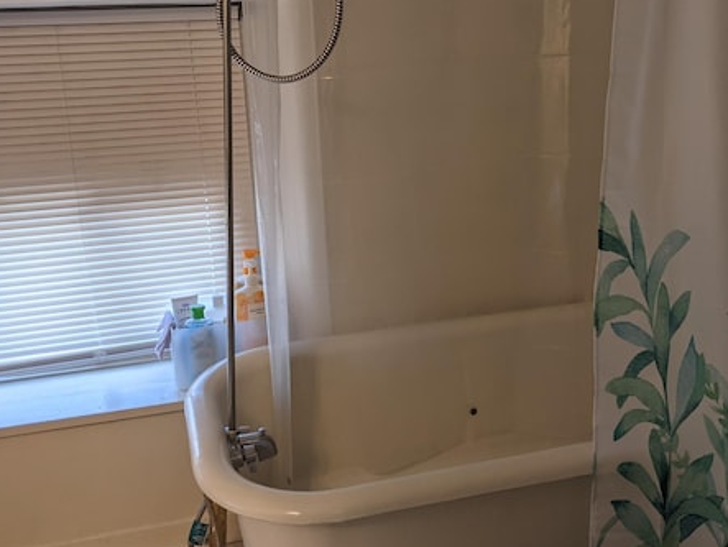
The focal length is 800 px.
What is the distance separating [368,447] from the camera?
202 centimetres

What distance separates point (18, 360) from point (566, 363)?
1.47 m

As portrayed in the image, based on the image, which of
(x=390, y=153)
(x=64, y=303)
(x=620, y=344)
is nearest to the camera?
(x=620, y=344)

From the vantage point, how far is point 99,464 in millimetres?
2033

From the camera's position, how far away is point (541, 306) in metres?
2.07

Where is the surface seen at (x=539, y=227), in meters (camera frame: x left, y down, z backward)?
(-0.44, -0.11, -1.97)

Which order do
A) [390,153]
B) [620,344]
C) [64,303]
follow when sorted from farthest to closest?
[64,303], [390,153], [620,344]

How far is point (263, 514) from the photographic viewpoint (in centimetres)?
143

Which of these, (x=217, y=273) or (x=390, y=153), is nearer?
(x=390, y=153)

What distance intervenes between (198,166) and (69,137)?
1.09ft

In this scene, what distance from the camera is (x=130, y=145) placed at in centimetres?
216

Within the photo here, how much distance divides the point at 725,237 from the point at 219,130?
139cm

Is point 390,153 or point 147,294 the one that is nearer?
point 390,153

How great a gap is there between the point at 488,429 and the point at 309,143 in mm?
895

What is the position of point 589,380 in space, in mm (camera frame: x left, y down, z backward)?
(-569, 269, -2011)

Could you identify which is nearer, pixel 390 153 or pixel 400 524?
pixel 400 524

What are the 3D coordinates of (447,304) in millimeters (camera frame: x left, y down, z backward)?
(-214, 79, -2041)

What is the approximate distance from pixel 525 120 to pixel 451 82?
0.67 feet

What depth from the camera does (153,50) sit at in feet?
6.91

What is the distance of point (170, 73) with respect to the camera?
2128 mm

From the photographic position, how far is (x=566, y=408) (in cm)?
206

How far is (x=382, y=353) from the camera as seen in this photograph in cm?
198

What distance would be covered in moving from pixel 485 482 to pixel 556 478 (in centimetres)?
14
